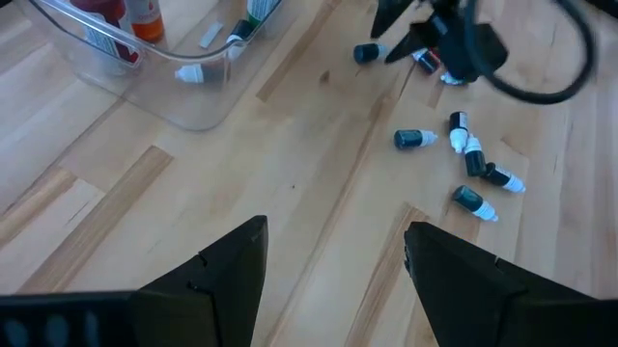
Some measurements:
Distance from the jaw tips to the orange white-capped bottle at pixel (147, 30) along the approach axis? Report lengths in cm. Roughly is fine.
22 cm

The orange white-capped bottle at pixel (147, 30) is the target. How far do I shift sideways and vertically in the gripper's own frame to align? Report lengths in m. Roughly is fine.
0.16 m to the left / 0.08 m up

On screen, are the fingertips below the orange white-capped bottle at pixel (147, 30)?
yes

